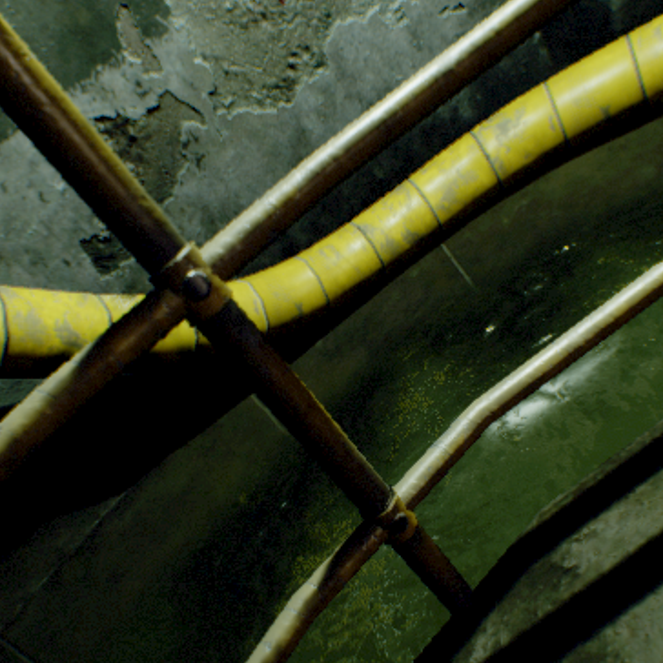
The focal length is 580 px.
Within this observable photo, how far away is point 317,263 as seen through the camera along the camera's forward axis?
3.83 metres

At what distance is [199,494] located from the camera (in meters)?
3.50

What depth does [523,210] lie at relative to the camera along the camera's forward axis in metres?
3.86

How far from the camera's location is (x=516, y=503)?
2365mm

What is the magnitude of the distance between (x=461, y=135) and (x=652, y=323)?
195 cm

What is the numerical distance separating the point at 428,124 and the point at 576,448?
2.52 metres

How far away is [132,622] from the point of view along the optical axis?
300 centimetres

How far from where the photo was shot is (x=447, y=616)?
6.92 ft

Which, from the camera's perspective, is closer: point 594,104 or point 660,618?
point 660,618

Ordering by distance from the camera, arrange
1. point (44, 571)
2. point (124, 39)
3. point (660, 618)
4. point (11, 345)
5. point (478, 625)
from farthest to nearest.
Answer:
point (124, 39) > point (44, 571) > point (11, 345) > point (478, 625) > point (660, 618)

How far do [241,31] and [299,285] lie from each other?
1494 mm

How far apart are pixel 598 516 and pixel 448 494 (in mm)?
1760

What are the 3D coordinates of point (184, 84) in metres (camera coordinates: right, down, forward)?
(-0.85, -1.42, 3.81)

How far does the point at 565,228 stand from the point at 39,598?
3776 millimetres

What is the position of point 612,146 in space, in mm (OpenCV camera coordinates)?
(1734, -1102, 3685)

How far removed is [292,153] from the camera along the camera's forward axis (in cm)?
406

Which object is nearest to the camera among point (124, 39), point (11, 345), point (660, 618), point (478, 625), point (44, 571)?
point (660, 618)

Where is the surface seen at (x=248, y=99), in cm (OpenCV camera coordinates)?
(-49, -139, 392)

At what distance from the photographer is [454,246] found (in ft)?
13.1

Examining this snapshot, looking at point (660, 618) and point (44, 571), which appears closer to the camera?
point (660, 618)

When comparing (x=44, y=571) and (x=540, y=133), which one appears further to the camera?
(x=540, y=133)

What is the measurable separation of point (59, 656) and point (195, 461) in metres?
1.29

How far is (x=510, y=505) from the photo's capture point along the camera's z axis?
2375 millimetres
